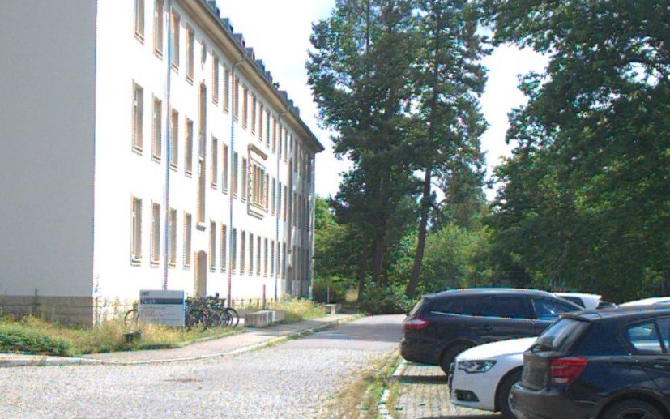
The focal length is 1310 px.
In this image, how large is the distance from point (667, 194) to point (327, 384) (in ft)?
129

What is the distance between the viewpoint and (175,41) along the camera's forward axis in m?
49.6

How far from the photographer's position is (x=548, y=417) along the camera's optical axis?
12.4 metres

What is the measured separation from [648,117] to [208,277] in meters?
20.4

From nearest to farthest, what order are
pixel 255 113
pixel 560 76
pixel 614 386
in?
pixel 614 386 → pixel 560 76 → pixel 255 113

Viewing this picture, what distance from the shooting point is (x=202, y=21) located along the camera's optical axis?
53529mm

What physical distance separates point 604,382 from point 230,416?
4865 millimetres

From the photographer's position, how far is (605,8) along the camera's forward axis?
56.3 metres

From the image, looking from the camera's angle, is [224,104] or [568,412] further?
[224,104]

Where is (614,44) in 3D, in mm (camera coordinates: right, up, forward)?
(11406, 6437, 55792)

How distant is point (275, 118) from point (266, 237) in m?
7.80

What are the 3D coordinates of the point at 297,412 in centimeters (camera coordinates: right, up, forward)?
(-46, -238, 1604)

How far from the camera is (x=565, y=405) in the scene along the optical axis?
482 inches

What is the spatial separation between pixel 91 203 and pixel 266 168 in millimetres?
38407

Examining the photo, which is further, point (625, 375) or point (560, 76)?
point (560, 76)

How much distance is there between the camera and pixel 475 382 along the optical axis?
51.6 ft

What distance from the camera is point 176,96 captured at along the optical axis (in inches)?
1943

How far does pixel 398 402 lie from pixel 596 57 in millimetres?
40677

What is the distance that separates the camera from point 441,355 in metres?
23.6

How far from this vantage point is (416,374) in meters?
24.1

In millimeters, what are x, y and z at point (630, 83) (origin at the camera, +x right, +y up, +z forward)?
(12717, 5173, 58615)

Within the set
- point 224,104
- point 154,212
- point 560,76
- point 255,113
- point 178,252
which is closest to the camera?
point 154,212

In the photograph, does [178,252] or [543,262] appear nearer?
[178,252]
